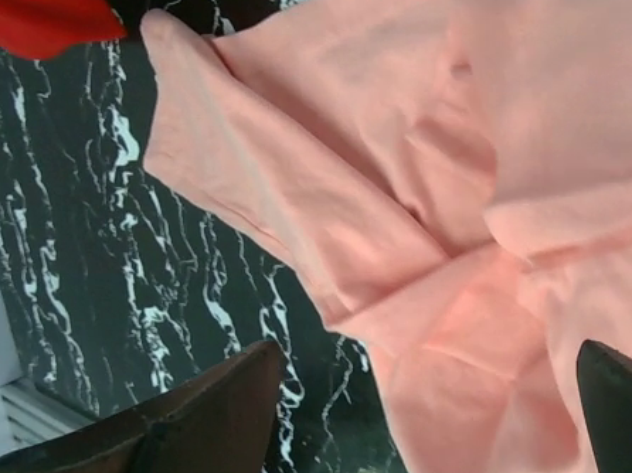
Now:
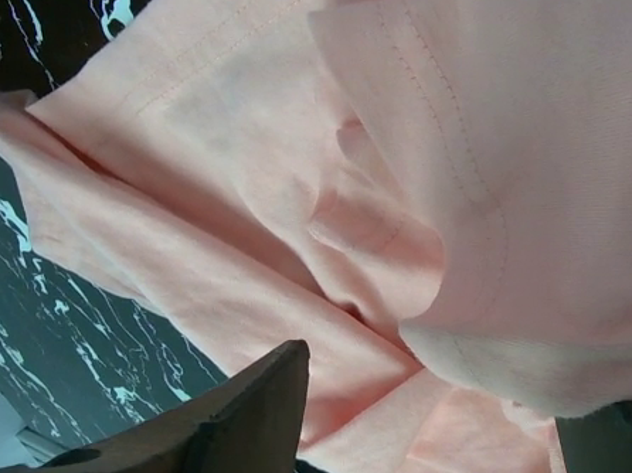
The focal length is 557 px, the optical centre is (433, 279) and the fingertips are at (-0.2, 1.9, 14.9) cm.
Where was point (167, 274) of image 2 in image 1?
[285, 164]
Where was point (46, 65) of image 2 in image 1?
[218, 4]
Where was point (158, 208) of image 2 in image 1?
[291, 119]
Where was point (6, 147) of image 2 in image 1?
[198, 60]
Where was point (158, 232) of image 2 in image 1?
[288, 134]
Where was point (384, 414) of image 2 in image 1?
[421, 289]
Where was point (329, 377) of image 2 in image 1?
[383, 262]
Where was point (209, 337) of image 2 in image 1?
[304, 214]
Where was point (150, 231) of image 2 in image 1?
[283, 132]
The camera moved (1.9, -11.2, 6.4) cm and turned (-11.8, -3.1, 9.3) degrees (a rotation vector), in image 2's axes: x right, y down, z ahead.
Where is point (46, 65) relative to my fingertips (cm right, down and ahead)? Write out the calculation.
Same point in image 1: (218, 4)
Lens distortion: small
Corrected for the turn = (218, 4) rotated by (11.8, 3.1, -9.3) degrees = (171, -105)
Disparity in y = -105 - 65 = -170 px
Pixels from centre = -105 - 279 = -384 px
Depth = (focal length × move down - pixels from centre × move ahead) / disparity = (557 × (-11.2) - (-384) × 6.4) / (-170) = (-6238.4 - (-2457.6)) / (-170) = -3780.8 / (-170) = 22.2 cm
Right of the camera ≈ -15.7 cm
Down from the camera ≈ -8.7 cm
Offset = (right, down, depth) - fingertips = (-15.7, -8.7, 22.2) - (-0.2, 1.9, 14.9) = (-15.5, -10.6, 7.3) cm
Between the fingers? no
